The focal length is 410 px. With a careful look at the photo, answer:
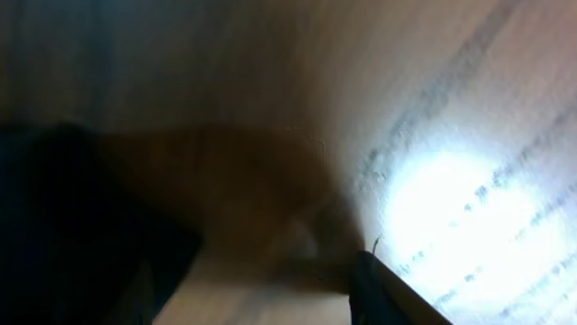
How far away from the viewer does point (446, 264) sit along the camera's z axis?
0.325 feet

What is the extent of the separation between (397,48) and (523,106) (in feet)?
0.092

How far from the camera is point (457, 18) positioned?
0.079 metres

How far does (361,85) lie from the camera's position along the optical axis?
0.275 ft

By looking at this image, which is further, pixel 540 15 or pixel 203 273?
pixel 203 273

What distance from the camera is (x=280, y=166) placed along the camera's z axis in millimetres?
90

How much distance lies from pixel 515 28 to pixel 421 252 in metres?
0.051

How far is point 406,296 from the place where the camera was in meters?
0.076

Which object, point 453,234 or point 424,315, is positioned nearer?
point 424,315

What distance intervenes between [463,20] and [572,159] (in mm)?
38

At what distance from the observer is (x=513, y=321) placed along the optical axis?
105 mm

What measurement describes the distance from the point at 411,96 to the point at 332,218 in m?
0.031

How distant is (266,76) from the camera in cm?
8.3

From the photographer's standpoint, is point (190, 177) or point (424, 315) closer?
point (424, 315)

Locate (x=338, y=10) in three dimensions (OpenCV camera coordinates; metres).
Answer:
(0.010, -0.029, 0.078)

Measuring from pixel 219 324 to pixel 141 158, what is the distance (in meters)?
0.047

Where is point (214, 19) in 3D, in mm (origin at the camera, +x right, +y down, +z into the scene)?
(-15, -28, 79)

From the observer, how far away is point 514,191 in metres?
0.093

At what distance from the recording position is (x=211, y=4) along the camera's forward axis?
7.8 cm

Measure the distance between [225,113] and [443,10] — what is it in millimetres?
47

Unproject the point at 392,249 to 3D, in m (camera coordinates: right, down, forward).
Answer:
(0.024, 0.020, 0.098)
